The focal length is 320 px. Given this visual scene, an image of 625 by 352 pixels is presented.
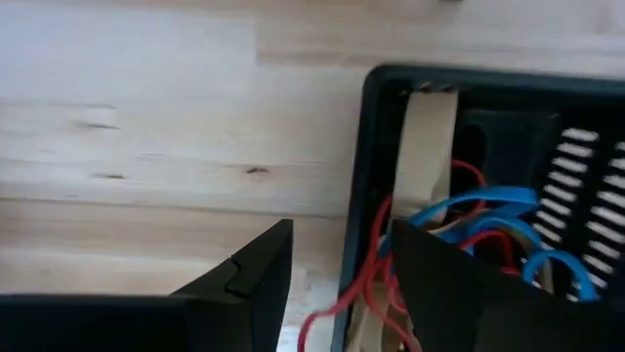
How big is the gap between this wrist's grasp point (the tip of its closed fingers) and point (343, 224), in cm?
6.5

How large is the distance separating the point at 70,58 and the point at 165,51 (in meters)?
0.046

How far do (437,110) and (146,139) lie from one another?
13.7 centimetres

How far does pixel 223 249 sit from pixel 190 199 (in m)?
0.034

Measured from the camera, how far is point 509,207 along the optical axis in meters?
0.146

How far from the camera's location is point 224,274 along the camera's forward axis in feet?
0.221

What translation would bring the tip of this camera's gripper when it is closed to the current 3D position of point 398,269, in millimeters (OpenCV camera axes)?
(16, 9, -13)

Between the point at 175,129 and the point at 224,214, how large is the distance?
51 millimetres

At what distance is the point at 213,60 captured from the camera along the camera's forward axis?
147mm

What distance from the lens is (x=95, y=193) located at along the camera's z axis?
0.171m

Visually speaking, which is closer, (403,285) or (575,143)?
(403,285)

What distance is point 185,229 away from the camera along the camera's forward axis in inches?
6.99

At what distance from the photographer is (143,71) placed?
149mm

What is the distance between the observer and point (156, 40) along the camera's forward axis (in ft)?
0.473

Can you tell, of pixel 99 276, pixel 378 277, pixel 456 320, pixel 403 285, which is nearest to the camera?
pixel 456 320

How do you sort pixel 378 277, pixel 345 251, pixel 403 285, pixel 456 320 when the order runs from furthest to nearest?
pixel 378 277 > pixel 345 251 > pixel 403 285 > pixel 456 320

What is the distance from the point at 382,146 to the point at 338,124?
0.037 meters

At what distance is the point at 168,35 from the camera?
143mm

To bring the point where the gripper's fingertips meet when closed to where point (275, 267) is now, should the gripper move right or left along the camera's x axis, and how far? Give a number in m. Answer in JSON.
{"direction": "left", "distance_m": 0.020}

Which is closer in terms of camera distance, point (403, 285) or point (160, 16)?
point (403, 285)

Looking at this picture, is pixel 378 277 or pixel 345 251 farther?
pixel 378 277

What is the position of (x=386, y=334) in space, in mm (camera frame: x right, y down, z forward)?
(33, 71, 143)

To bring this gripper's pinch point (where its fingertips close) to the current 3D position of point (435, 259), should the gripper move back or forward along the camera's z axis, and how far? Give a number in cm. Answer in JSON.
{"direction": "back", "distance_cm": 3.4}

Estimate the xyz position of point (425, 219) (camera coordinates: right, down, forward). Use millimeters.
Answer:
(49, 18, 138)

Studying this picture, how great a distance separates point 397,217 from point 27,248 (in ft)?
0.695

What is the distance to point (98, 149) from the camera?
163 millimetres

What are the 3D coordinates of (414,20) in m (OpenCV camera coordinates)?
(0.045, -0.069, 0.139)
